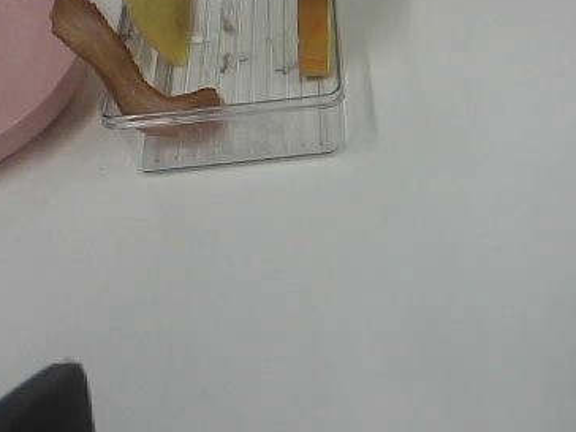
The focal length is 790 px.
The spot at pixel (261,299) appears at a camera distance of 40.7 cm.
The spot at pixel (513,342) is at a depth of 36.9 cm.
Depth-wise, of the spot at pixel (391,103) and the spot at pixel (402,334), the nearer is the spot at pixel (402,334).
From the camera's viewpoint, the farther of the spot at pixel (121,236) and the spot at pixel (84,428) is the spot at pixel (121,236).
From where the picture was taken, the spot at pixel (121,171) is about 47.8 cm away.
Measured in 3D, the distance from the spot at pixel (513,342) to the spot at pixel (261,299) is 12.7 cm.
